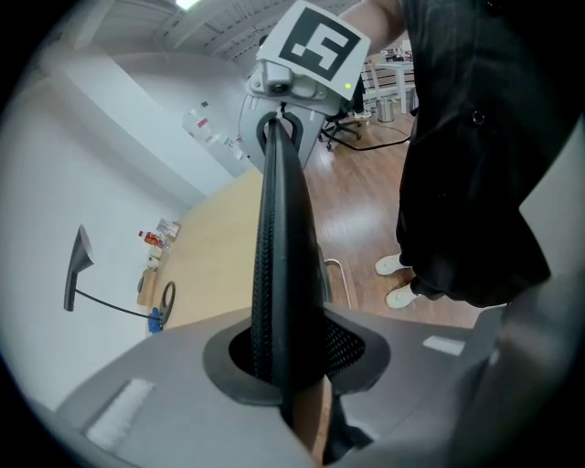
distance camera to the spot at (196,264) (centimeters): 48.8
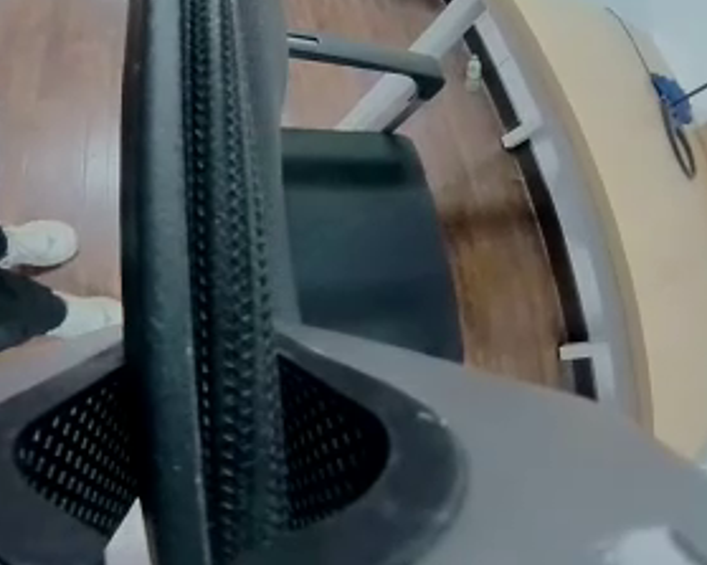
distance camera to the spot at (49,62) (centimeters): 77.1
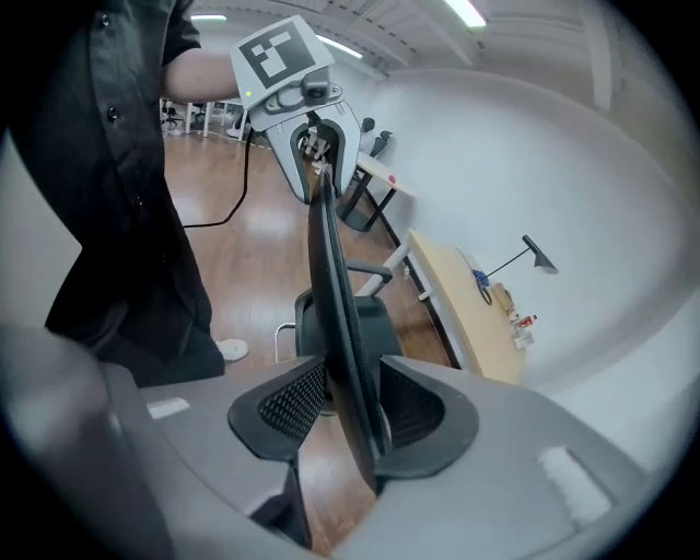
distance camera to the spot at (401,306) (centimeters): 173.8
